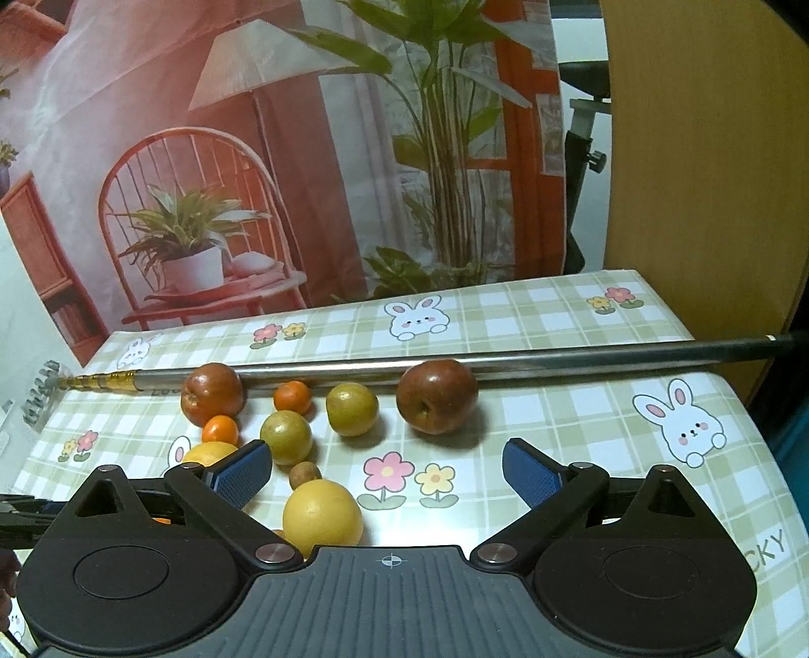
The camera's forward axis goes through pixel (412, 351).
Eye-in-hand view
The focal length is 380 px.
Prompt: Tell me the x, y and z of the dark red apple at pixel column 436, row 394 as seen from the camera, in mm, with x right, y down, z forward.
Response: (36, 30, 287)

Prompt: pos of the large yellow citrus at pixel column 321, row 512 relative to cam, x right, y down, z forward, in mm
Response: (-43, 101, 226)

